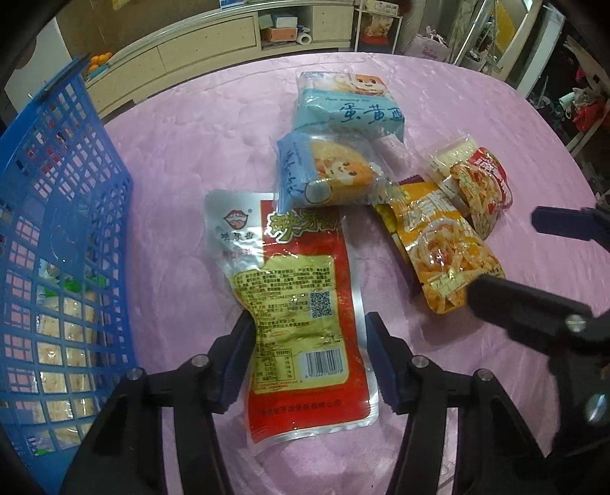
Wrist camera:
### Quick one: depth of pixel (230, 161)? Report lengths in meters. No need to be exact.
0.14 meters.

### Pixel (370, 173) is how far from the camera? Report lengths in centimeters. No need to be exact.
11 centimeters.

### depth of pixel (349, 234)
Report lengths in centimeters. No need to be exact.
12 centimeters.

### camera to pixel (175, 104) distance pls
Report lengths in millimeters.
178 millimeters.

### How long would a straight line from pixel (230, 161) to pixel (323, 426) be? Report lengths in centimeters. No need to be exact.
17 centimeters.

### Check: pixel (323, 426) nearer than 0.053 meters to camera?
No.

